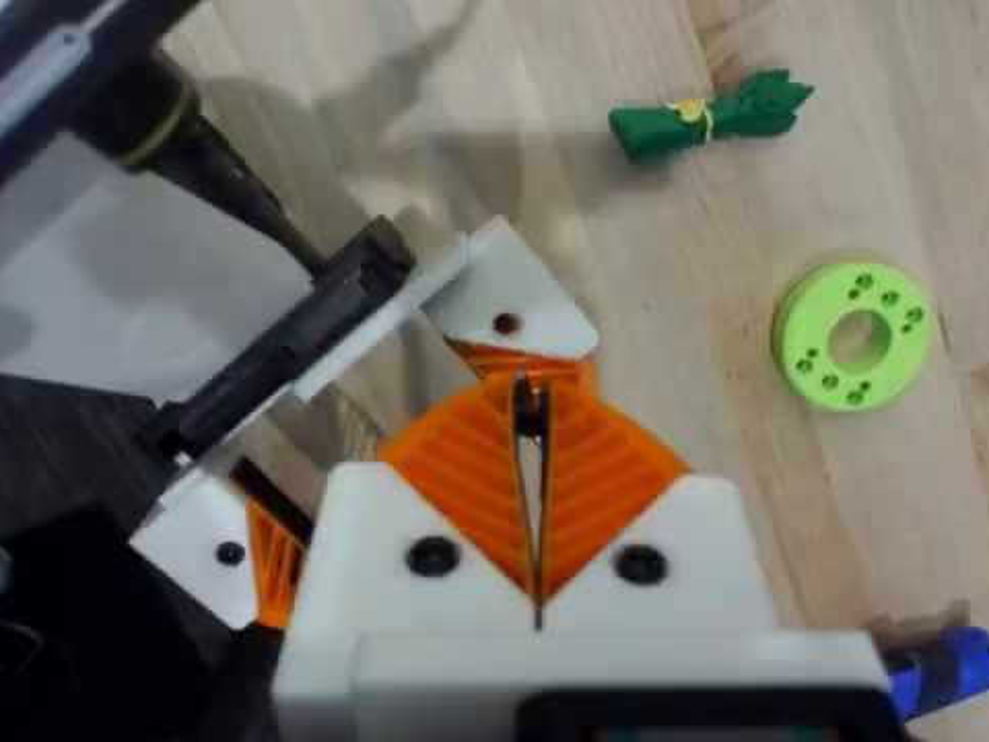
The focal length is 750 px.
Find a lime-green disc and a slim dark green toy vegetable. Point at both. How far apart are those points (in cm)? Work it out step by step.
Lime-green disc: pixel (849, 374), depth ≈ 43.6 cm
Slim dark green toy vegetable: pixel (748, 112), depth ≈ 39.1 cm
Difference across the image ≈ 15.5 cm
Depth difference = 43.6 - 39.1 = 4.5 cm
Straight-line distance = √(difference across the image² + depth difference²) = √(15.5² + 4.5²) = 16.1 cm
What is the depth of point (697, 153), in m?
0.417
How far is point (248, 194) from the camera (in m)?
0.244
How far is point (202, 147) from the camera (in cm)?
23.7
